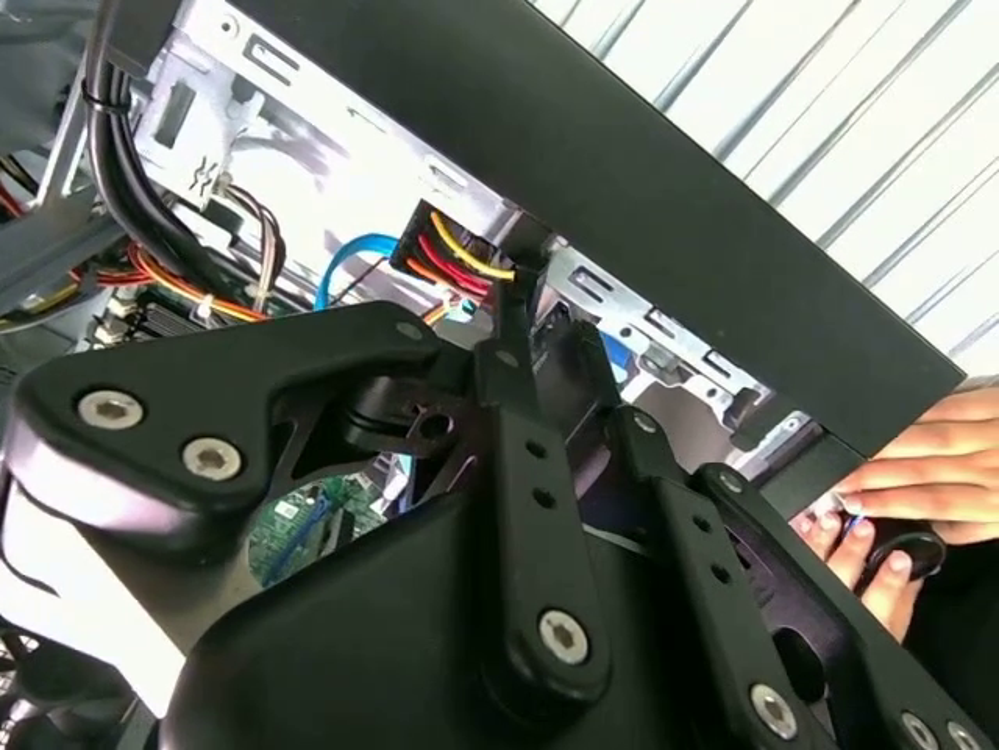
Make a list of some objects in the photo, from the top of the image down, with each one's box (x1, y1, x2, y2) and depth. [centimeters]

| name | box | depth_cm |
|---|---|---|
| black cable bundle | [83, 0, 228, 297] | 19.6 |
| red and yellow cable | [128, 244, 267, 322] | 24.0 |
| green circuit board | [248, 475, 386, 584] | 41.9 |
| blue cable | [262, 492, 331, 588] | 39.1 |

